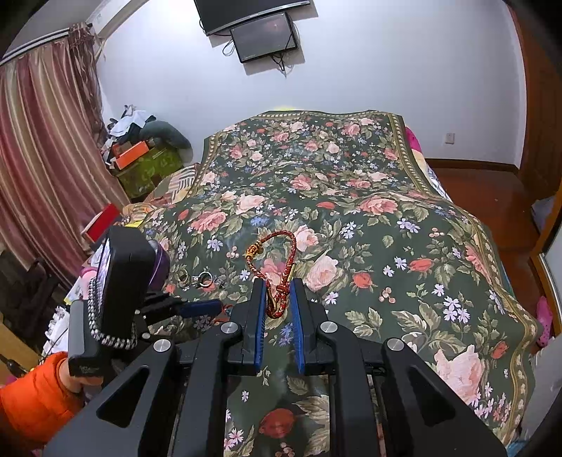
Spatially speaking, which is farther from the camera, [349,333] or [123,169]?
[123,169]

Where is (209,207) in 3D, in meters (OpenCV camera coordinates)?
(-0.115, -0.046, 0.377)

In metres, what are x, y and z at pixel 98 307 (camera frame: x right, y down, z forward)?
(-0.108, 0.046, 0.096)

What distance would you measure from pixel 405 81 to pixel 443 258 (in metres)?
1.486

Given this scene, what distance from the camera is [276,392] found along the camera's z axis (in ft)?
0.418

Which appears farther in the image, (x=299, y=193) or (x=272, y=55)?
(x=272, y=55)

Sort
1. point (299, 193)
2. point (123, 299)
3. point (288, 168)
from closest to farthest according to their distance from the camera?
point (123, 299) < point (299, 193) < point (288, 168)

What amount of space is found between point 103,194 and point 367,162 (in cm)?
195.7

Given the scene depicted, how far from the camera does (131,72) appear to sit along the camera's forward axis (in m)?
1.221

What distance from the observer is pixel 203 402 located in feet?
0.141

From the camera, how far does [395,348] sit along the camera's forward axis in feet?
0.198

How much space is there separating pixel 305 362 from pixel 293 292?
44 mm

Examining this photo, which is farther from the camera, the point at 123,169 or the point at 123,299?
the point at 123,169

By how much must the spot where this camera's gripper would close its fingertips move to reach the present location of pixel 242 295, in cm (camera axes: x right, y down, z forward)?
(-3.9, 3.9, 12.5)

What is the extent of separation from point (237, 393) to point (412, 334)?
0.150 meters

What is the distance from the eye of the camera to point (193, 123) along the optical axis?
5.063ft

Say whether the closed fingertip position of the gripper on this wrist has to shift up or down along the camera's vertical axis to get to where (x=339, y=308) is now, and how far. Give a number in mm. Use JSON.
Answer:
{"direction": "down", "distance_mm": 24}

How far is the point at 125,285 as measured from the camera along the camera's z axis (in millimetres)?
103

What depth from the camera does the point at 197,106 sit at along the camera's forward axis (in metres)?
1.435

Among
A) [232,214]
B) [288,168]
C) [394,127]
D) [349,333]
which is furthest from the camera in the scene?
[394,127]

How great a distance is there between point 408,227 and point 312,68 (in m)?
1.394

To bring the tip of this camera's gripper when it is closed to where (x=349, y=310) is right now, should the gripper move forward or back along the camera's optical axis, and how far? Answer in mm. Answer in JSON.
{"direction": "forward", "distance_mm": 25}

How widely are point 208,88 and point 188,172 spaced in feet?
2.515

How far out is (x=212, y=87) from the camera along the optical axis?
1310 millimetres

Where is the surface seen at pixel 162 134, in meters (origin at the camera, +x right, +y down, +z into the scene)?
(-0.889, -0.786, 1.441)

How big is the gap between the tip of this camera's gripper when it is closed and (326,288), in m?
0.075

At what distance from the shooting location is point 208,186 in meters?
0.629
